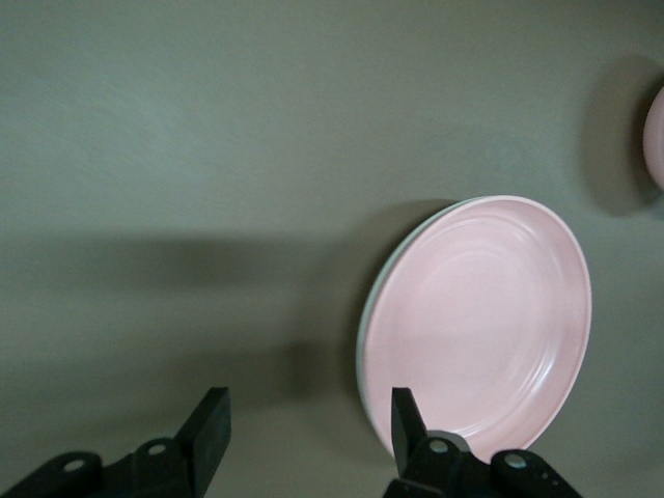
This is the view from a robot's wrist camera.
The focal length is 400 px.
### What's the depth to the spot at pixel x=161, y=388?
Its depth is about 22.7cm.

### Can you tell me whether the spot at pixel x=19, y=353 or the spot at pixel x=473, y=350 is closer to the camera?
The spot at pixel x=19, y=353, I think.

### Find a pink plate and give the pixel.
x=488, y=323

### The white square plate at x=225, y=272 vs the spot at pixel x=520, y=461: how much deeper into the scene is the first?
I can't spot any white square plate.

